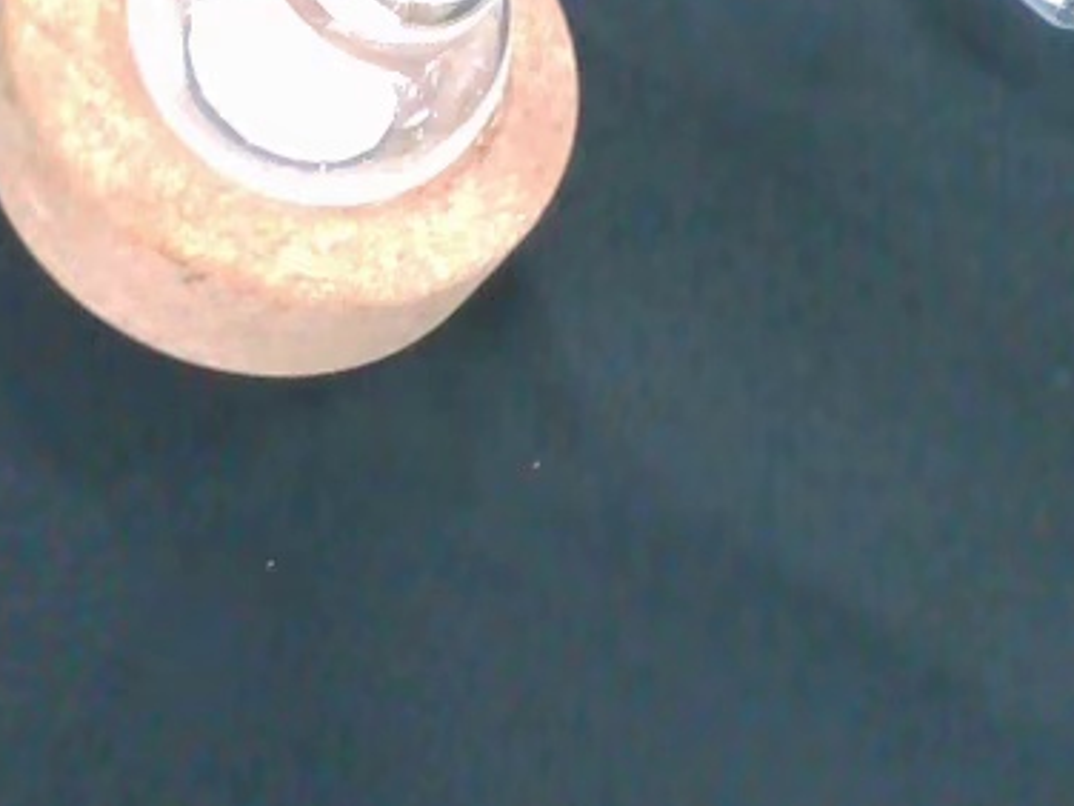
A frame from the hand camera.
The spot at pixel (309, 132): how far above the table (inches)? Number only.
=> 1.3
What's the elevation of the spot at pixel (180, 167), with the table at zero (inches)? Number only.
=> 1.2
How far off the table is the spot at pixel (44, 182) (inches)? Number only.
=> 0.8
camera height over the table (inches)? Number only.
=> 9.2
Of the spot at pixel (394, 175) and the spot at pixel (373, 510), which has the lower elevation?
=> spot at pixel (373, 510)
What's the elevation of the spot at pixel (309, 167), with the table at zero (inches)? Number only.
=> 1.2
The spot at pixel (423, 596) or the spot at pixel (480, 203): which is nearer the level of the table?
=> spot at pixel (423, 596)
